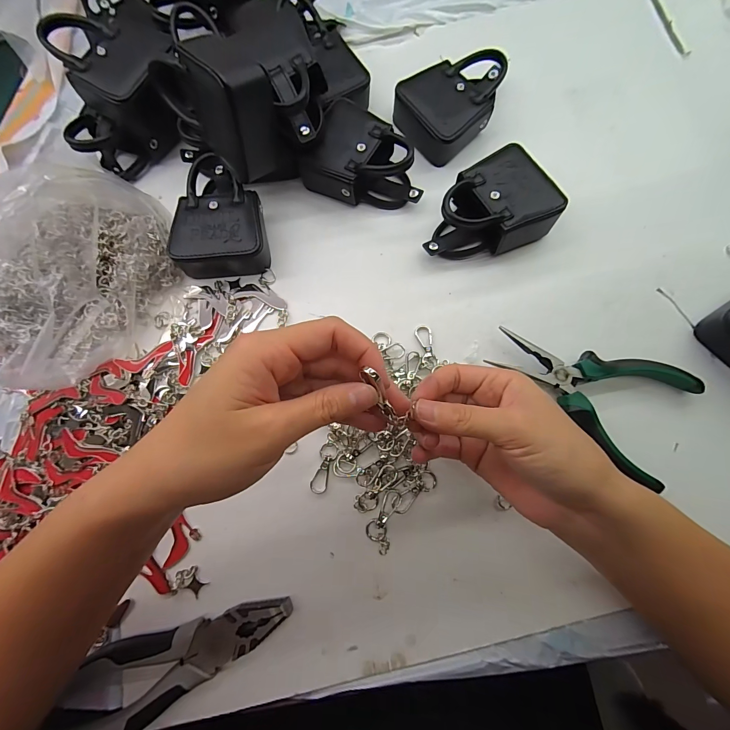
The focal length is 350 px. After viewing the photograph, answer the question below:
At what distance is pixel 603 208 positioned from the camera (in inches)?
12.46

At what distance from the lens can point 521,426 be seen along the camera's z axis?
18.7cm

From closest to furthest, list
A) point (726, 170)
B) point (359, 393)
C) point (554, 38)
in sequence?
point (359, 393), point (726, 170), point (554, 38)

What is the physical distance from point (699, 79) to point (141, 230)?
0.547 m

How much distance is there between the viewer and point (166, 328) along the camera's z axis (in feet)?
0.997

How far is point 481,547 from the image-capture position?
0.260 metres

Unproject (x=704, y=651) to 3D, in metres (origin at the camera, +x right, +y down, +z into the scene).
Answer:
(0.195, 0.164, 0.199)

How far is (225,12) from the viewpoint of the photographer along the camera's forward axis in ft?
1.111

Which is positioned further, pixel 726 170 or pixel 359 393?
pixel 726 170

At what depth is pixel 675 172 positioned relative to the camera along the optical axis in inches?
12.53

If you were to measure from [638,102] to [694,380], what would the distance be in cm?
27.6

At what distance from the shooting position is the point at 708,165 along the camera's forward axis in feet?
1.046

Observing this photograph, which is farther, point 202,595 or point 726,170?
point 726,170

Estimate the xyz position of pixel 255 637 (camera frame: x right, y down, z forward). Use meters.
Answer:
(-0.075, 0.187, 0.239)

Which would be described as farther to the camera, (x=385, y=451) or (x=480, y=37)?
(x=480, y=37)

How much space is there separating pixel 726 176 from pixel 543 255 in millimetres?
187

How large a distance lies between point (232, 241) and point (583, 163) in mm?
329

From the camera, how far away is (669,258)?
0.301 meters

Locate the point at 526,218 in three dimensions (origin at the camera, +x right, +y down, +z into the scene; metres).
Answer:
(0.127, -0.115, 0.274)

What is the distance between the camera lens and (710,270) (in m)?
0.299

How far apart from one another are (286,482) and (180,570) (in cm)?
9.9

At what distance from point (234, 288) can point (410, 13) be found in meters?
0.347

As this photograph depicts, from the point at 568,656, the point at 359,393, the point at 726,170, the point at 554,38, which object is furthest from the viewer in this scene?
the point at 554,38
